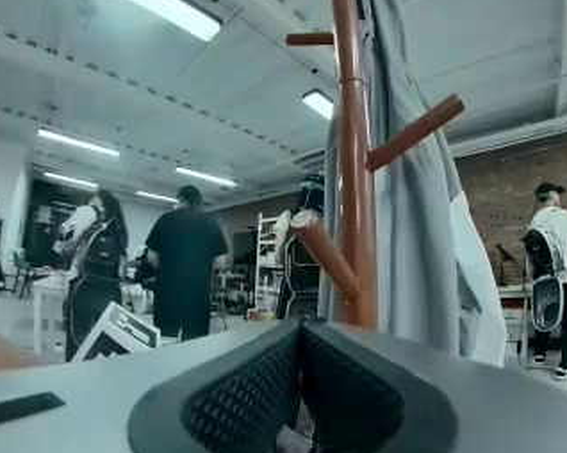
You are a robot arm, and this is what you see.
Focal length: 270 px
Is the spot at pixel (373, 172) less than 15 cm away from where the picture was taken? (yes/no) no
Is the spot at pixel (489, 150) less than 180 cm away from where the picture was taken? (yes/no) no
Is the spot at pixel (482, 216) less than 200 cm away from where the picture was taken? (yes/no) no
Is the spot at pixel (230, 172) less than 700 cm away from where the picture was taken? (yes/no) yes
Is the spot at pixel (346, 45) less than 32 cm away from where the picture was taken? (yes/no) yes
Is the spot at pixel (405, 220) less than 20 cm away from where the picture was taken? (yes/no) no
